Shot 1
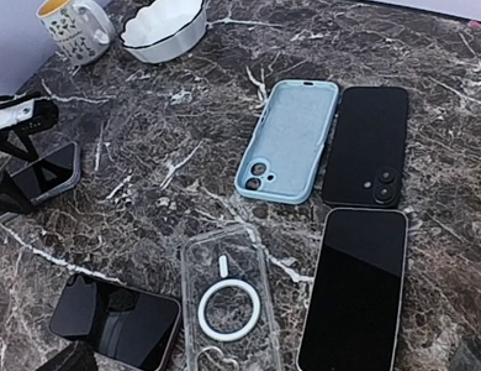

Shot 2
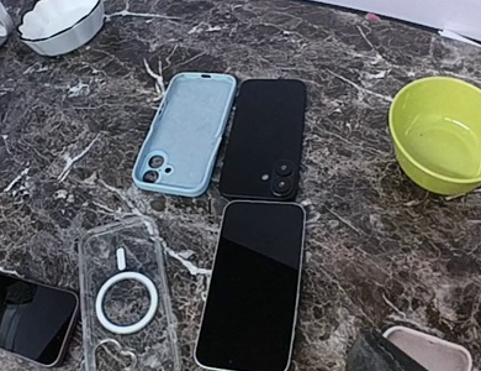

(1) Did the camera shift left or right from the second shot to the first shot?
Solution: Left
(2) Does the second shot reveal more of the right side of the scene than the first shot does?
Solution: Yes
